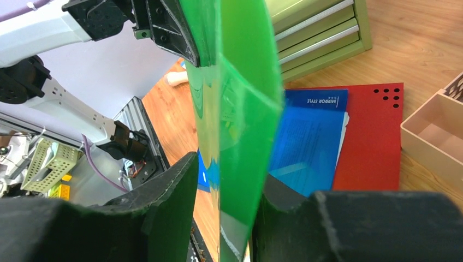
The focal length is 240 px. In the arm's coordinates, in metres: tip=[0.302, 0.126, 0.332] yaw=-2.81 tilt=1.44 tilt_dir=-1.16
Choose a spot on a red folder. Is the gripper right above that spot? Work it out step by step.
Red folder: pixel (368, 164)
Where the gripper would land: (321, 224)
Offset right in the picture ≈ 0.092 m
Offset up in the picture ≈ 0.084 m
Picture right, in the arm's axes = (cos(yaw), sin(yaw)) = (cos(-2.81), sin(-2.81)) = (-0.946, -0.326)
Picture up, in the arm's axes = (-sin(yaw), cos(yaw)) = (0.326, -0.946)
Move = offset right * picture right + offset up * picture up = 0.092 * (-0.946, -0.326) + 0.084 * (0.326, -0.946) = (-0.060, -0.109) m
Target = tip + move = (0.302, 0.126) + (-0.060, -0.109) = (0.242, 0.017) m
Distance to move = sqrt((-0.060)^2 + (-0.109)^2) = 0.124 m
Lined up (within 0.02 m)? 0.124 >= 0.02, so no
